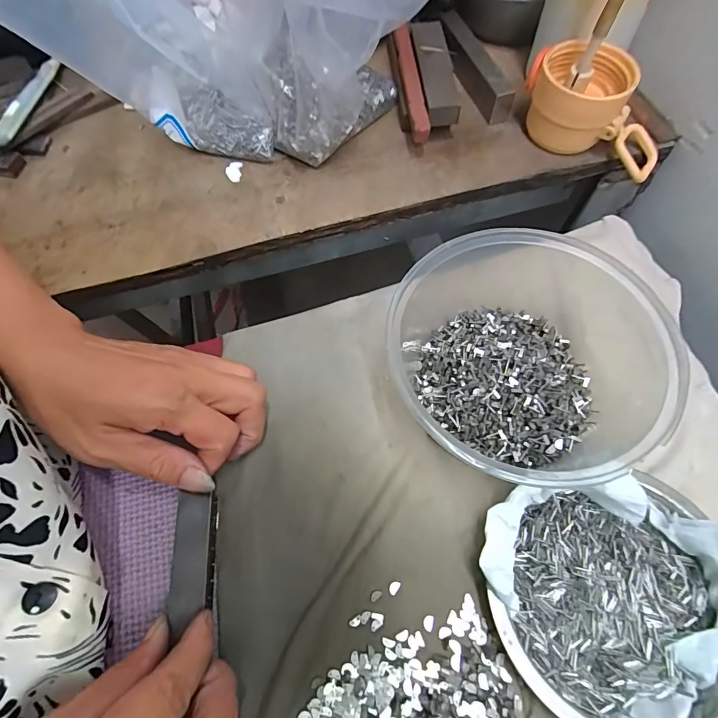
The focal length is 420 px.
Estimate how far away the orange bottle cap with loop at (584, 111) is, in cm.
30.1
